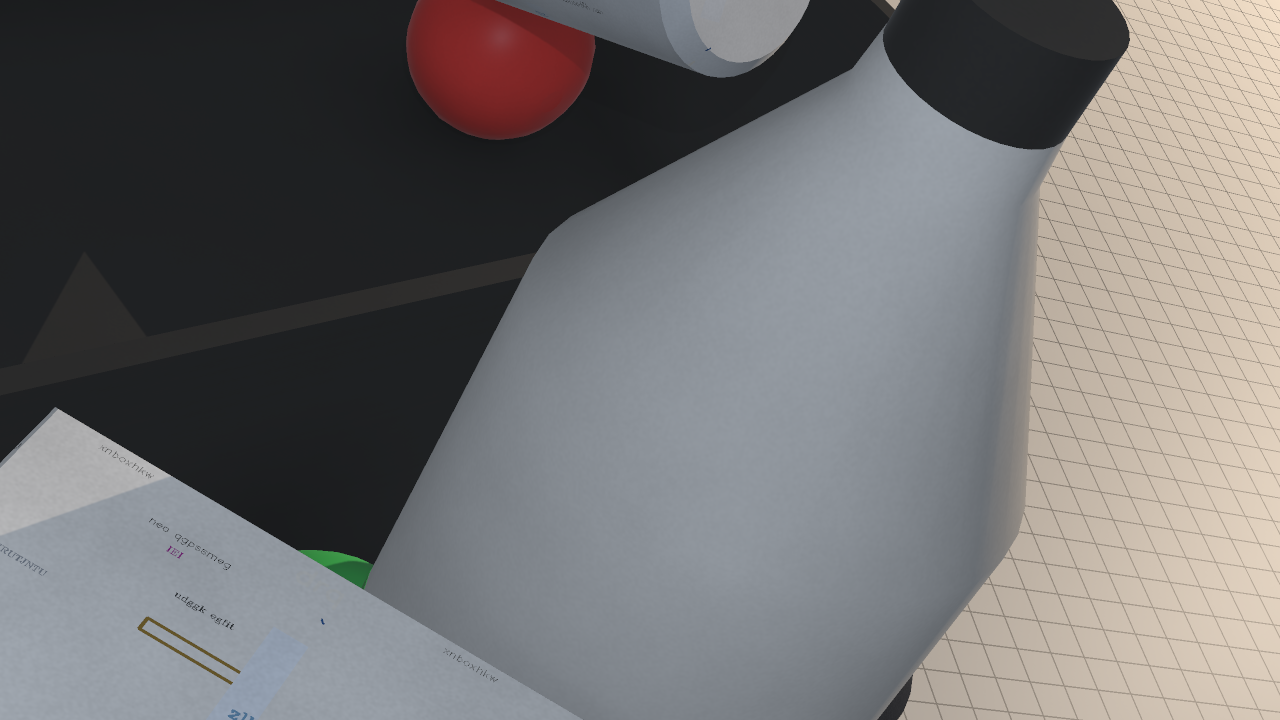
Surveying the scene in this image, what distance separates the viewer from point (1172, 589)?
76.0 centimetres

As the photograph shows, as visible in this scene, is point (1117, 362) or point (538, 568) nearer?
point (538, 568)

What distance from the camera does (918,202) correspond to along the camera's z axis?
12.03 inches

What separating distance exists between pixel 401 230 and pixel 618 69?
12.2 cm

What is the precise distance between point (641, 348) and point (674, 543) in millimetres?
28

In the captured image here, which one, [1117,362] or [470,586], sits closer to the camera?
[470,586]

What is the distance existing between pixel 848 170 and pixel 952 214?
0.051 ft

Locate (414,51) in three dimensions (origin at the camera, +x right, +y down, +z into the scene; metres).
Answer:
(-0.076, -0.104, 0.746)

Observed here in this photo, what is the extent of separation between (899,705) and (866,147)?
0.720ft

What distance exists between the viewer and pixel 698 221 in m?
0.320

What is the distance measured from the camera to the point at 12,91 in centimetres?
68.8

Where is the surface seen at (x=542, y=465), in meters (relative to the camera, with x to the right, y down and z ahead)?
(-0.014, 0.016, 0.327)

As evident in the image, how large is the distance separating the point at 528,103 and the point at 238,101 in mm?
96

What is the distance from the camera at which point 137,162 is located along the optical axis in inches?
27.11

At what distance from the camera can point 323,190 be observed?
28.24 inches

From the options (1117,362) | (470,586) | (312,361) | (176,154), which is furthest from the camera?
(1117,362)

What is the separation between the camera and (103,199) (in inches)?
26.36

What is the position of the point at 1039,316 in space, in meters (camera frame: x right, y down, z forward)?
(0.154, -0.017, 0.851)

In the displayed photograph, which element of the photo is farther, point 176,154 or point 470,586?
point 176,154

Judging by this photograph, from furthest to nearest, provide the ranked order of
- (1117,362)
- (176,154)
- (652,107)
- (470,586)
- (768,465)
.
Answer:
1. (1117,362)
2. (652,107)
3. (176,154)
4. (470,586)
5. (768,465)

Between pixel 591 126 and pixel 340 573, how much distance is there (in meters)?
0.330

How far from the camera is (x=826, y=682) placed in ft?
1.095

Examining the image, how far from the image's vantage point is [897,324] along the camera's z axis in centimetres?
30.9
